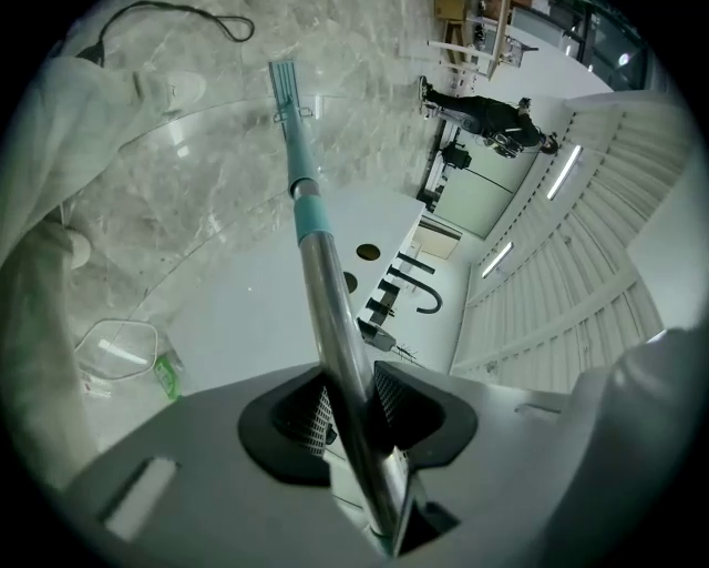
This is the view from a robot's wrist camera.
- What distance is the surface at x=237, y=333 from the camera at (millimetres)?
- ~473 millimetres
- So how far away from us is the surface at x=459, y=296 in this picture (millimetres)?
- ~4624 millimetres
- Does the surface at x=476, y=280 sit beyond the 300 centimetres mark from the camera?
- yes
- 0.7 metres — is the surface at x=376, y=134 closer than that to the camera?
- no
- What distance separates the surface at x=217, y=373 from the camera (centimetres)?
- ~39.3 centimetres
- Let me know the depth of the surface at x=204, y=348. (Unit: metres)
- ~0.423 metres
